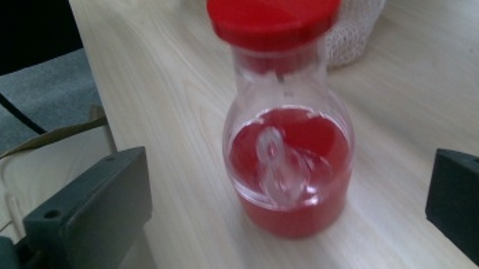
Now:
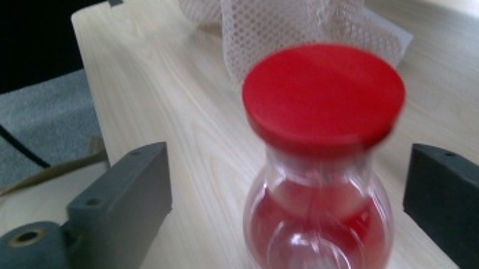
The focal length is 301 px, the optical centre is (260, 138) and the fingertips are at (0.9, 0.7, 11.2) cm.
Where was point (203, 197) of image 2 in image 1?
[192, 142]
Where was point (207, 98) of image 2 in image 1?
[198, 57]
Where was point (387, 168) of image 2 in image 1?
[363, 114]
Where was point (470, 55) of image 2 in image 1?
[454, 12]
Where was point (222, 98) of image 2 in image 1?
[212, 57]
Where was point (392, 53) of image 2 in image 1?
[372, 6]
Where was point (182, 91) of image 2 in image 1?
[174, 52]
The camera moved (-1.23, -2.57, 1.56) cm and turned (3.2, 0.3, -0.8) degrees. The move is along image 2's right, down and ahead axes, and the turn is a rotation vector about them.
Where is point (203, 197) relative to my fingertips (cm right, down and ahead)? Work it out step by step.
Same point in image 1: (192, 142)
Lens distortion: small
Without the rotation = (192, 142) rotated by (-3.2, -0.3, 0.8) degrees = (190, 158)
Shift in y = 158 − 197 = -39 px
Pixels from centre = 158 − 138 = 20 px
Depth = (focal length × move down − pixels from centre × move ahead) / shift = (301 × (-2.57) − 20 × 1.56) / (-39) = (-773.57 − 31.2) / (-39) = -804.77 / (-39) = 20.6 cm
Right of the camera = (x − centre x) × depth / focal length = (203 − 260) × 20.6 / 301 = -3.9 cm
Down from the camera = (y − centre y) × depth / focal length = (197 − 138) × 20.6 / 301 = 4.0 cm
Offset = (right, down, depth) − fingertips = (-3.9, 4.0, 20.6) − (0.9, 0.7, 11.2) = (-4.8, 3.3, 9.4) cm
Between the fingers? no
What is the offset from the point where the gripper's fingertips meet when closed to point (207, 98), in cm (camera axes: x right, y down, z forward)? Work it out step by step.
Same point in image 1: (198, 57)
Lens distortion: small
Without the rotation = (198, 57) rotated by (-3.2, -0.3, 0.8) degrees = (198, 74)
Shift in y = 74 − 98 = -24 px
Pixels from centre = 74 − 138 = -64 px
Depth = (focal length × move down − pixels from centre × move ahead) / shift = (301 × (-2.57) − (-64) × 1.56) / (-24) = (-773.57 − (-99.84)) / (-24) = -673.73 / (-24) = 28.1 cm
Right of the camera = (x − centre x) × depth / focal length = (207 − 260) × 28.1 / 301 = -4.9 cm
Down from the camera = (y − centre y) × depth / focal length = (98 − 138) × 28.1 / 301 = -3.7 cm
Offset = (right, down, depth) − fingertips = (-4.9, -3.7, 28.1) − (0.9, 0.7, 11.2) = (-5.8, -4.4, 16.9) cm
Between the fingers? no
